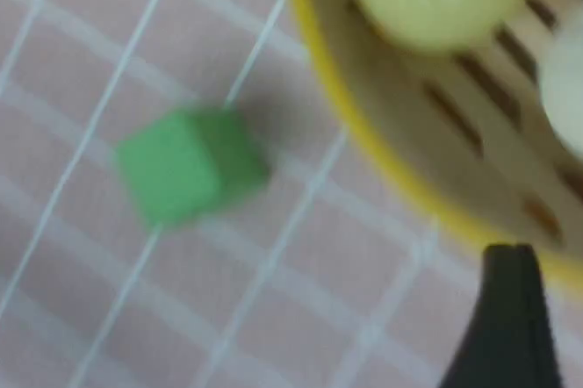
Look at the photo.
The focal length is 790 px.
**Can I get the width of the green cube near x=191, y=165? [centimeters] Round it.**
5cm

